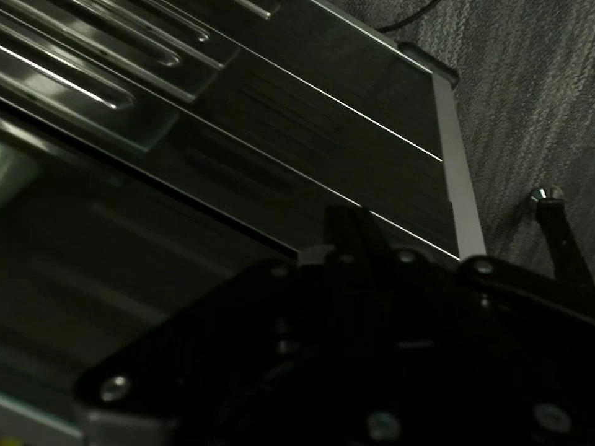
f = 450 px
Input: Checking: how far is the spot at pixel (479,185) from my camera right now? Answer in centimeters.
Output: 123.3 centimeters.
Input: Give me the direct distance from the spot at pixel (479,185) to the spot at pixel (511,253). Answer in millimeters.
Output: 262 millimeters.
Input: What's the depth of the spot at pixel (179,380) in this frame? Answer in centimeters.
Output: 8.4 centimeters.
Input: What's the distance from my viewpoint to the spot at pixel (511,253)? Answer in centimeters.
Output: 134.8 centimeters.
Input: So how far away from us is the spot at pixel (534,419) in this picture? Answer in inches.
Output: 2.7 inches.
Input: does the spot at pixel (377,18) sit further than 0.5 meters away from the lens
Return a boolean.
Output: True
